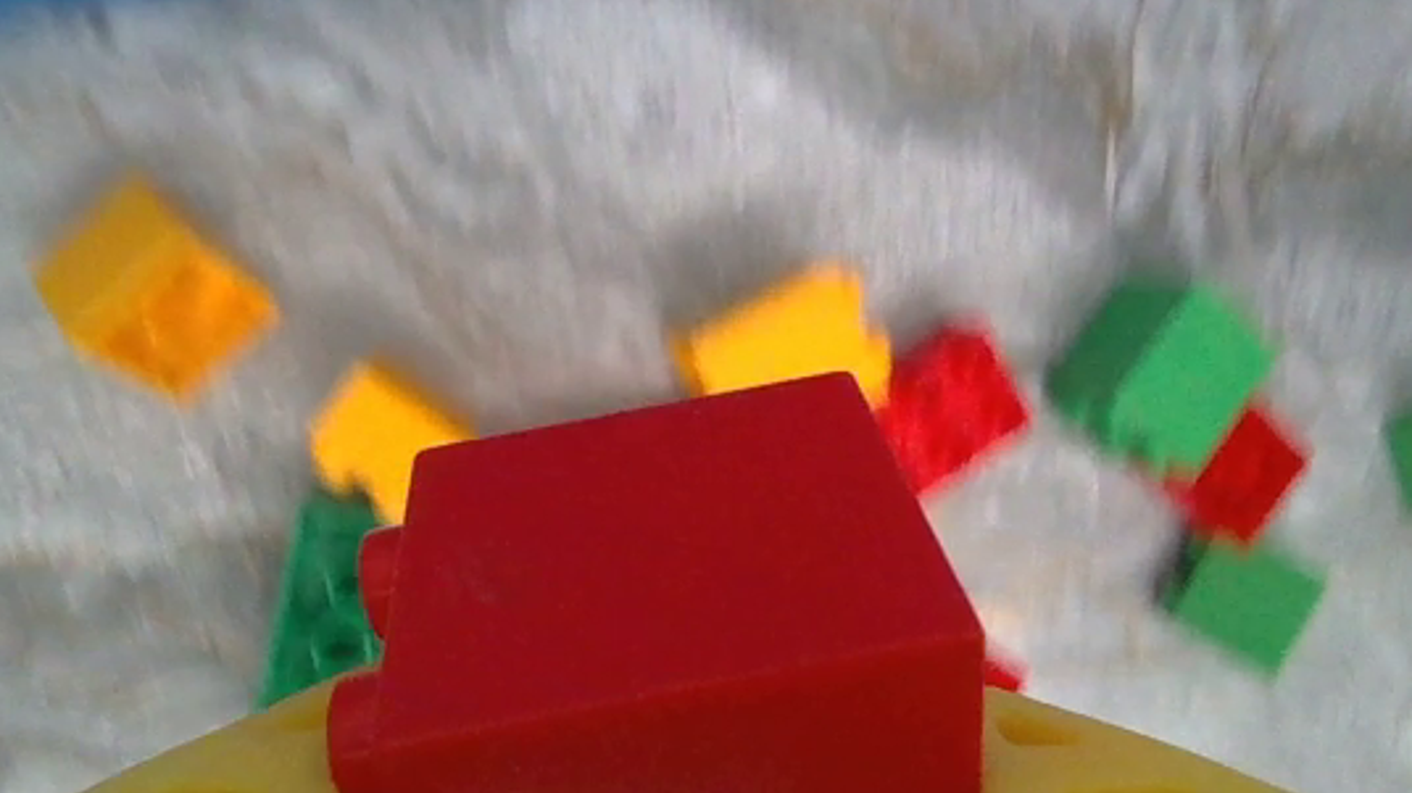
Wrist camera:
1. What depth does the camera see the green brick at (1165, 367) at?
The green brick at (1165, 367) appears at a camera distance of 25.3 cm.
2. How wide is the green brick at (1165, 367), so I know how far to open the claw?
Width-wise, the green brick at (1165, 367) comes in at 4.3 cm.
3. How much jaw opening does the yellow brick at (135, 288) require?
Width-wise, the yellow brick at (135, 288) comes in at 4.0 cm.
